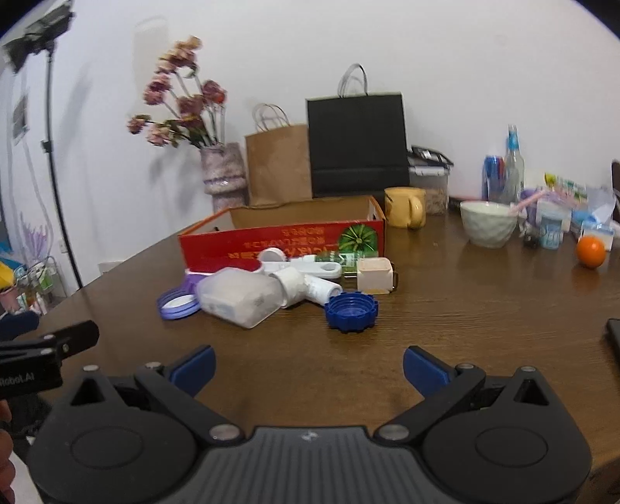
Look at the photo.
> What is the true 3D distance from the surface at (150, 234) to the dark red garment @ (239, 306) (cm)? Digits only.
No dark red garment visible
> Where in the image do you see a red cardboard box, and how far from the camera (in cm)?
(283, 240), 42.8cm
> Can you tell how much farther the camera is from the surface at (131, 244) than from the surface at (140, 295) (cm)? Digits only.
70.5
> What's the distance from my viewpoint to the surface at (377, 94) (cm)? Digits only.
60.5
